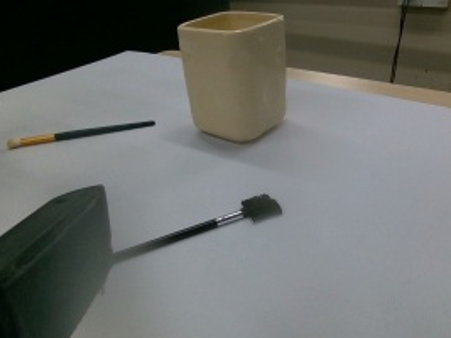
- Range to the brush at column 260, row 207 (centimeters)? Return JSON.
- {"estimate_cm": 28.2}
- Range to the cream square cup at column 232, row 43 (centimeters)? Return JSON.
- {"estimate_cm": 31.1}
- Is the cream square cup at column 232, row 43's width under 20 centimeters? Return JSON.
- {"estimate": true}
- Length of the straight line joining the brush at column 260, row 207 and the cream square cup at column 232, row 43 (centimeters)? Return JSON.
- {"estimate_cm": 14.1}
